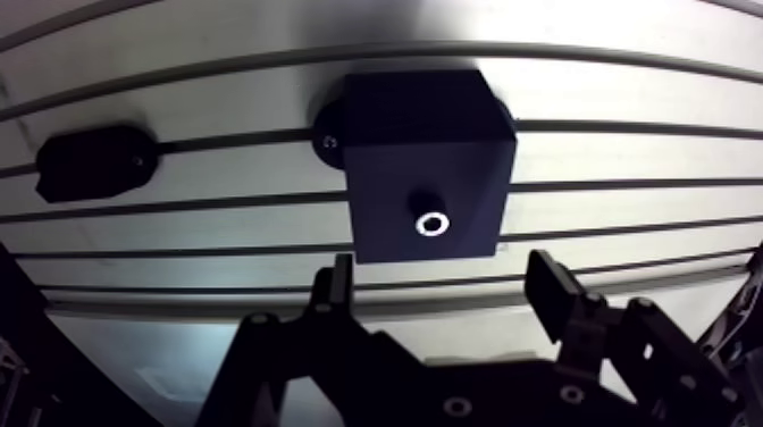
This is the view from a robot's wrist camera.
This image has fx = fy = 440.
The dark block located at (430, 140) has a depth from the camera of 17.9cm.
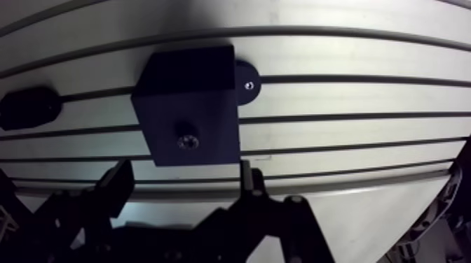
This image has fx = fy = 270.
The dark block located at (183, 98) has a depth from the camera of 17.9cm.
